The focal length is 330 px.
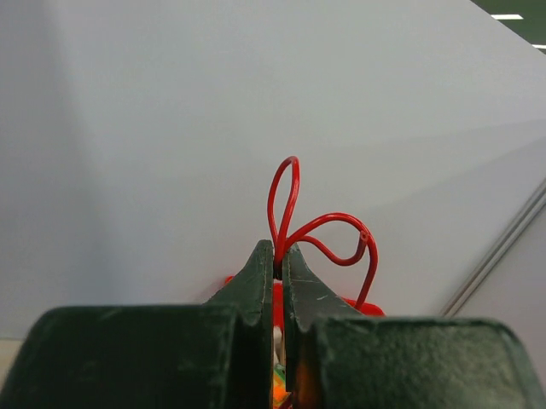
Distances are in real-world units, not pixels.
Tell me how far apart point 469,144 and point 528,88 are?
161 mm

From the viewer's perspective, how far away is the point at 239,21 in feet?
1.708

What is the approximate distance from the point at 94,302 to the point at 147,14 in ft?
1.890

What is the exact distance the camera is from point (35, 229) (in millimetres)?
602

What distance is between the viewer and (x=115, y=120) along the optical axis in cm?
54.6

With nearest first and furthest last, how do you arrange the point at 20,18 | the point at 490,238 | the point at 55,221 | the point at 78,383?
the point at 78,383 < the point at 20,18 < the point at 55,221 < the point at 490,238

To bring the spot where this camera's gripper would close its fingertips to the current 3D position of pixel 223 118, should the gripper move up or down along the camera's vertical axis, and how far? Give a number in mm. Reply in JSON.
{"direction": "up", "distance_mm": 173}

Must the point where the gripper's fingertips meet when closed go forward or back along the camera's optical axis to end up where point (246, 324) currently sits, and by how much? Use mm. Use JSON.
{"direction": "back", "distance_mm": 107}

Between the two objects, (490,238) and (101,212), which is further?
(490,238)

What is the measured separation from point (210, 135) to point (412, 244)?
0.586 metres

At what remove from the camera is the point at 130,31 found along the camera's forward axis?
49.2cm

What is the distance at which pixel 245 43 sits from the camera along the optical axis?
0.538 meters

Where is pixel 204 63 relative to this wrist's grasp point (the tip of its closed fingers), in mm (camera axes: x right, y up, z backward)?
(-119, 249, -388)

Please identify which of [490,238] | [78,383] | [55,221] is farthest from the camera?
[490,238]

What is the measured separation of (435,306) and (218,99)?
889 millimetres

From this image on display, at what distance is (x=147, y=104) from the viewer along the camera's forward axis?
1.792 ft

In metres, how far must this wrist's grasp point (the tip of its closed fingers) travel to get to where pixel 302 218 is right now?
0.589

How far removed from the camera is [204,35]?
51.8cm

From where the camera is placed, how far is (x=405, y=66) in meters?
0.621

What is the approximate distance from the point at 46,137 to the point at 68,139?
3.2 cm

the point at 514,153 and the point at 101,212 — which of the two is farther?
the point at 514,153

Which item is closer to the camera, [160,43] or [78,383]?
[78,383]

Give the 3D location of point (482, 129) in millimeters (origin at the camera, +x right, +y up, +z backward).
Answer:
(456, 169, -734)

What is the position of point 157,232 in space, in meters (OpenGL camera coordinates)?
(-0.240, -0.054, -0.666)

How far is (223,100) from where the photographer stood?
1.878 feet

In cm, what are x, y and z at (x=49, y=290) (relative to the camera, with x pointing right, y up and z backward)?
(-46.3, -17.3, -67.1)

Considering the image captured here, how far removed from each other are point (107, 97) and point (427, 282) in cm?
91.1
